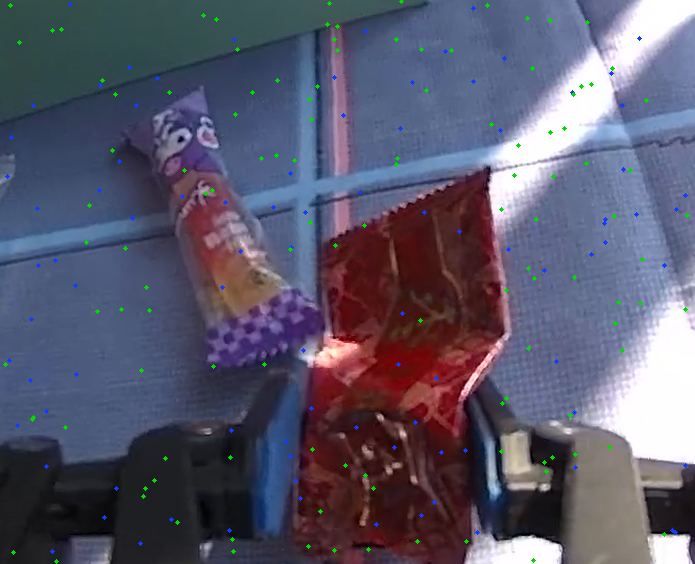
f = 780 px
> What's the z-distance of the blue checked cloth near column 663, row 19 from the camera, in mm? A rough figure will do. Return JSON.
{"answer_mm": 239}
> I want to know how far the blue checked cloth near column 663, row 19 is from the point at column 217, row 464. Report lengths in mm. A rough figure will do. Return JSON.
{"answer_mm": 219}
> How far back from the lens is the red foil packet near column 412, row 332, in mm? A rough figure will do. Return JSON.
{"answer_mm": 145}
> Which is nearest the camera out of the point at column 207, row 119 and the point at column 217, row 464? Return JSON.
{"answer": "point at column 217, row 464"}
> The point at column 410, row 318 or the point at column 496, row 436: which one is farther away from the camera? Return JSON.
{"answer": "point at column 410, row 318"}
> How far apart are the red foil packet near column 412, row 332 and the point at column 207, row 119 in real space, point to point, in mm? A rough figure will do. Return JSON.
{"answer_mm": 139}
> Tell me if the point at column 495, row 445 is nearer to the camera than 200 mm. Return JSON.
{"answer": true}
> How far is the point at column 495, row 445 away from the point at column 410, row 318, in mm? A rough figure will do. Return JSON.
{"answer_mm": 46}
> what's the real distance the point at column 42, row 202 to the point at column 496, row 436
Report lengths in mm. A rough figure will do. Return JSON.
{"answer_mm": 208}
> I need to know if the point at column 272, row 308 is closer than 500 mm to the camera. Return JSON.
{"answer": true}
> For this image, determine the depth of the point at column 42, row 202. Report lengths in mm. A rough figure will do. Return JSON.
{"answer_mm": 261}
